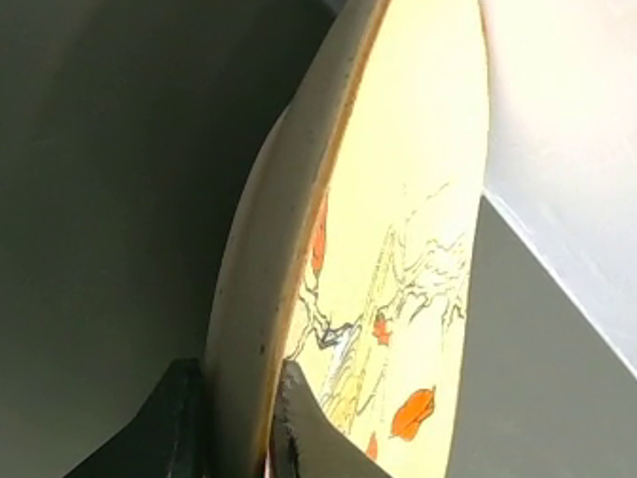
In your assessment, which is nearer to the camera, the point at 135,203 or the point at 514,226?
the point at 135,203

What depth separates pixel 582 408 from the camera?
0.383 m

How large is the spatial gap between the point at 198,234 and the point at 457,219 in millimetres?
84

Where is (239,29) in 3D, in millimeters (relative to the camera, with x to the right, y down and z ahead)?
(-22, -57, 205)

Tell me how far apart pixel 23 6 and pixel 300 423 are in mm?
114

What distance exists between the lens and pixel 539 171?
284 mm

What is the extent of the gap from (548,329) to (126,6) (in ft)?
0.814

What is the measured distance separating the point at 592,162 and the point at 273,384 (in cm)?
18.8

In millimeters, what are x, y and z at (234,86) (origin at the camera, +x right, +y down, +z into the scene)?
(-24, -42, 205)

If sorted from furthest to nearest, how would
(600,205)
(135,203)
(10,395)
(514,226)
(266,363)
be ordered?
(514,226) → (600,205) → (135,203) → (10,395) → (266,363)

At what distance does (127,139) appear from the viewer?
7.16 inches

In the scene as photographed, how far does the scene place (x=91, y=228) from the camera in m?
0.176

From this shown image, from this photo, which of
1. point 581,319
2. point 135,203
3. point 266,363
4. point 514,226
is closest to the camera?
point 266,363

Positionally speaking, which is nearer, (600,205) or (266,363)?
(266,363)

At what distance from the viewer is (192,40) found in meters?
0.194

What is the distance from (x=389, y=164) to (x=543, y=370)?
0.191 meters

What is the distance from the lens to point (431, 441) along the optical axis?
0.247 metres

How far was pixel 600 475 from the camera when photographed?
0.407 metres

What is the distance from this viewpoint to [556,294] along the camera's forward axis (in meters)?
0.352

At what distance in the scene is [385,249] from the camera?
0.684 feet

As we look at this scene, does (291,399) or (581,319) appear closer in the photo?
(291,399)

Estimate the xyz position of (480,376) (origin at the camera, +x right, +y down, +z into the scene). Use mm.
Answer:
(66, 57, 311)

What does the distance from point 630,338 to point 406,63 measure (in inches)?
10.22
